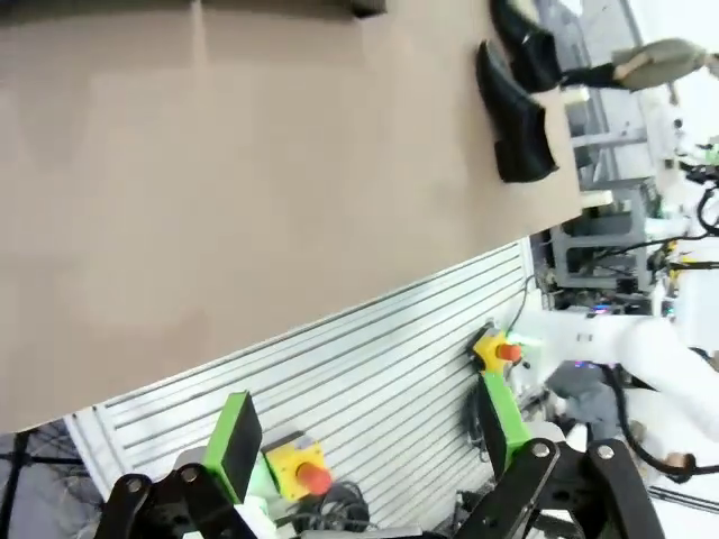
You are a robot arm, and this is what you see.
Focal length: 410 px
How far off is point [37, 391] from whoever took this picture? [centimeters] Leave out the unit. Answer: 27
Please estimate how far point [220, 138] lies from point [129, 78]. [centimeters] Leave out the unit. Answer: 11
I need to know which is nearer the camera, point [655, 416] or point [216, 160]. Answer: point [216, 160]
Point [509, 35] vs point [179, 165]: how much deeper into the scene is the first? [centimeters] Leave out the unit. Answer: 33
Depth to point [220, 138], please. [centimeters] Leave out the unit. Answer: 38
